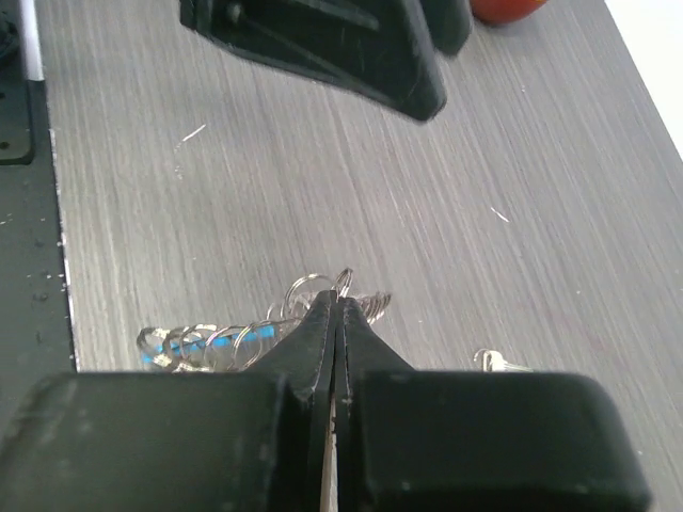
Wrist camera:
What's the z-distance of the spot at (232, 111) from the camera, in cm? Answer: 35.3 centimetres.
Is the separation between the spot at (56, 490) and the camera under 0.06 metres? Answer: Yes.
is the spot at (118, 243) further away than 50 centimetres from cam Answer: No.
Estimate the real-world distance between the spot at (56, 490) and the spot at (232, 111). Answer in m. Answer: 0.360 metres.
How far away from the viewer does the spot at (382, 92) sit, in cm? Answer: 14.1 centimetres.
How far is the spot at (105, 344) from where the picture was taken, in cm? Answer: 27.2 centimetres.
